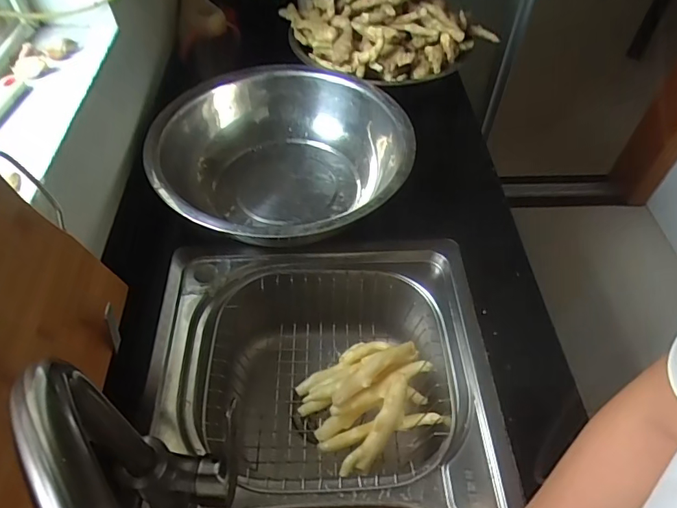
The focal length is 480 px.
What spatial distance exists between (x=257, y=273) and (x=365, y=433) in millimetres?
262

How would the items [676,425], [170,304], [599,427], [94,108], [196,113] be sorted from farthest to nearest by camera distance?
1. [196,113]
2. [170,304]
3. [94,108]
4. [599,427]
5. [676,425]

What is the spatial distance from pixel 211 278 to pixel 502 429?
418 millimetres

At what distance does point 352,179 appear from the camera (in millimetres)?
786

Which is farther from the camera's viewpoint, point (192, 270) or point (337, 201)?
point (337, 201)

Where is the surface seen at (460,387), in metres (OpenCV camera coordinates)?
(0.147, 0.161, 0.582)

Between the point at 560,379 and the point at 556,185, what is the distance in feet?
4.662

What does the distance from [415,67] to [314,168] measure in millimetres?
246

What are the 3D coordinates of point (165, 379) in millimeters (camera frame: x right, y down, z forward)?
(-208, 151, 580)

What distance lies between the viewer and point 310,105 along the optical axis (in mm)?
837

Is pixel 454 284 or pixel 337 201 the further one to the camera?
pixel 337 201

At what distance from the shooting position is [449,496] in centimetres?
50.9

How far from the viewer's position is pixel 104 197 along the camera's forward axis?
57.6cm

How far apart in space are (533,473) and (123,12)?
2.504 ft

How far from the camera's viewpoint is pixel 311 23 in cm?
89.3

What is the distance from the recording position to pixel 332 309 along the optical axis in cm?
74.4

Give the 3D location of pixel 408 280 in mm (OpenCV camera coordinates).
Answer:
(99, 37, 688)

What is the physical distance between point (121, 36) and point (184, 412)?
0.502 meters

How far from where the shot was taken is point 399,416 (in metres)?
0.614

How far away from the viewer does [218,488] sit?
426mm

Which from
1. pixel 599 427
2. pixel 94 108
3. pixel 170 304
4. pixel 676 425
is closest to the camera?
pixel 676 425

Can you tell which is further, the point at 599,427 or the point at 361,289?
the point at 361,289

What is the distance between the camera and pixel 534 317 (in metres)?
0.624
